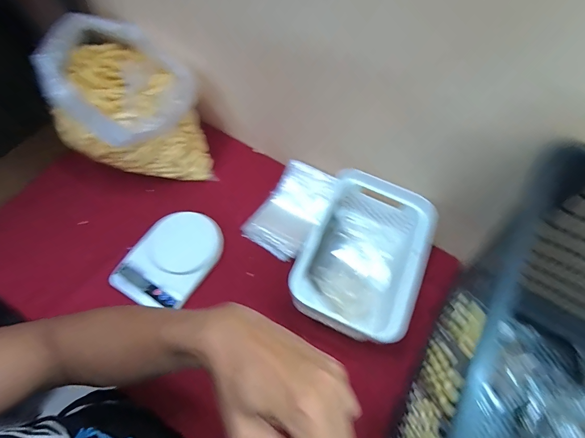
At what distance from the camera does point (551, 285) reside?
485mm

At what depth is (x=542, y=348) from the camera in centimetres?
52.5

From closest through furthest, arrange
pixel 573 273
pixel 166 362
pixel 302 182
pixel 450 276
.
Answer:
1. pixel 166 362
2. pixel 573 273
3. pixel 450 276
4. pixel 302 182

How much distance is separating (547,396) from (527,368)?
5.3 centimetres

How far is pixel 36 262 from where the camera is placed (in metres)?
0.60

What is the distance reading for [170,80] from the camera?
0.60 m

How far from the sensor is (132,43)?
1.985 ft

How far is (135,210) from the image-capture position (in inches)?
24.78

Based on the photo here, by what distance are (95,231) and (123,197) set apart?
0.08 meters

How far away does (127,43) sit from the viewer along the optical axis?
1.980 ft

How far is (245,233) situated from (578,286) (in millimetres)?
524

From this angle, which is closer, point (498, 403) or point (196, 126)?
point (498, 403)

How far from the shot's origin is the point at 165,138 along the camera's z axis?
1.876ft

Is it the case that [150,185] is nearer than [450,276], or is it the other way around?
[450,276]

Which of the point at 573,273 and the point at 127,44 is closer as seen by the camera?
the point at 573,273

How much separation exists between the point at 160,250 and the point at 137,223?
0.10m

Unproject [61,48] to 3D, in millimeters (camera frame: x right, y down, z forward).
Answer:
(-387, -286, 540)

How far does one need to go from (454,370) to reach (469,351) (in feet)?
0.13

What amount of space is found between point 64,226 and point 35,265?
0.294 feet

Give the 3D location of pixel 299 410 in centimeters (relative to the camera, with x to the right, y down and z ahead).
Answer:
(0.4, 11.0, 18.4)

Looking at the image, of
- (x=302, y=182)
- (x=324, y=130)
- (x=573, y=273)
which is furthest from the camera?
(x=324, y=130)

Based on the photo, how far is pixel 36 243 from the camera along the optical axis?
603mm

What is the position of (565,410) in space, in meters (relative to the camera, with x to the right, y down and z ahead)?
(0.399, 0.280, 0.471)
